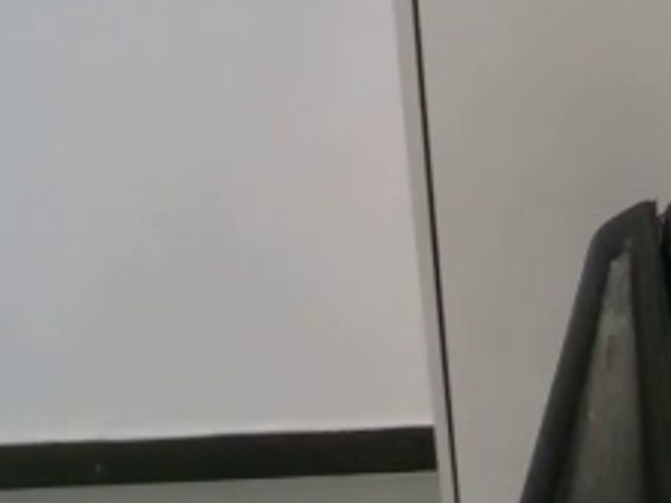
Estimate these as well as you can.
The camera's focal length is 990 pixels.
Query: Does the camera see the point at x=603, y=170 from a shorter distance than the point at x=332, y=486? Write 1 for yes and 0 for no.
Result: 1
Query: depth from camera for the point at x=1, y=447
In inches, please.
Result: I'd estimate 49.1 in.
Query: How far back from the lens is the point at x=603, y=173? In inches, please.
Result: Its depth is about 22.2 in.
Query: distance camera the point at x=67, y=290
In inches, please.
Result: I'd estimate 42.9 in.
